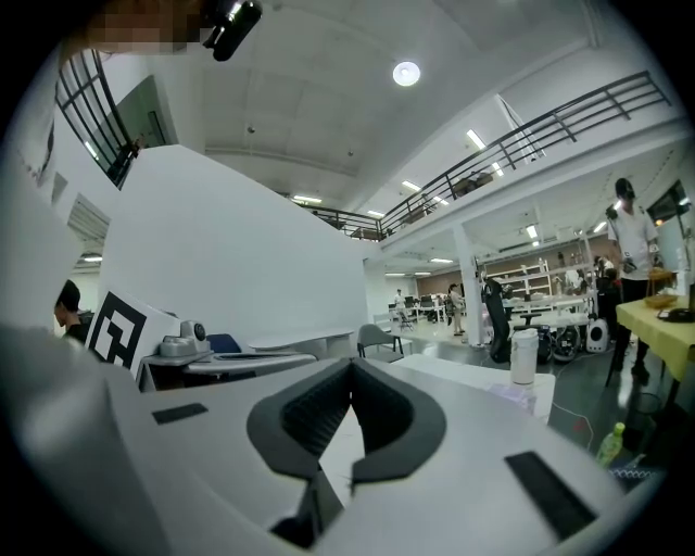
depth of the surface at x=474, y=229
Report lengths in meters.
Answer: 3.09 meters
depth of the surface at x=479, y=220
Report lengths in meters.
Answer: 2.65 meters
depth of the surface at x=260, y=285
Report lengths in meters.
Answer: 1.78 meters
